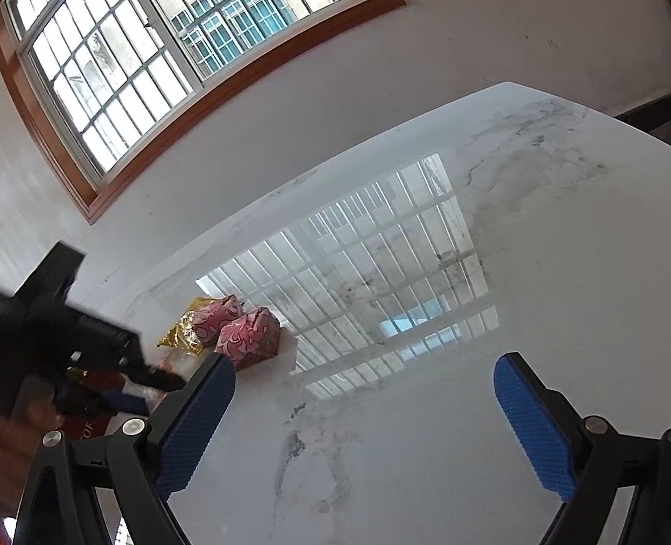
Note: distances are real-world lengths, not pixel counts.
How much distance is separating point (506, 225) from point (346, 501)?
0.193 m

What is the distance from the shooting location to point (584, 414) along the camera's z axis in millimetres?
99

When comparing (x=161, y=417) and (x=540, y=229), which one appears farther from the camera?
(x=540, y=229)

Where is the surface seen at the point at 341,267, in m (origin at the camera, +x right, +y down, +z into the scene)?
(0.005, -0.004, 0.275)

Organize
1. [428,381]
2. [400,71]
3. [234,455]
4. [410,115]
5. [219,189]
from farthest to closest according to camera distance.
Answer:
[219,189] > [410,115] > [400,71] > [234,455] > [428,381]

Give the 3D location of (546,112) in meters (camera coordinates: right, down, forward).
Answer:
(0.236, -0.182, 0.289)

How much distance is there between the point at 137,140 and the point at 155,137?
0.326m

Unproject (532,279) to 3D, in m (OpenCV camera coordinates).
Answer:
(0.109, 0.005, 0.162)

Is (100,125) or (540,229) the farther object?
(100,125)

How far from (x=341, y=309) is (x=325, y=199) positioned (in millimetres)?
208

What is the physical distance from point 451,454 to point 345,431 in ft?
0.191

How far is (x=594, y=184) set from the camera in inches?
7.07

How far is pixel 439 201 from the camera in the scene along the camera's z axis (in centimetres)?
27.0

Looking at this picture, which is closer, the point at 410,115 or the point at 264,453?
the point at 264,453

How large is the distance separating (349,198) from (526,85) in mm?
1041

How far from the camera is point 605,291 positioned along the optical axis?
128mm

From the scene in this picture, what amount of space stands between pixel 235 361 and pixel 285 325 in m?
0.048

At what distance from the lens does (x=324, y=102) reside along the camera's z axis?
989 millimetres

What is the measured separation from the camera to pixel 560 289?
0.147 m

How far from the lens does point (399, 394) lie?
0.524 ft

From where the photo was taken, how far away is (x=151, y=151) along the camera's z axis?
105.2 centimetres

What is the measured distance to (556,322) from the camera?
13.6 centimetres

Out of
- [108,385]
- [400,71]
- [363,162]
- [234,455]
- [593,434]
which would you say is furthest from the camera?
[400,71]
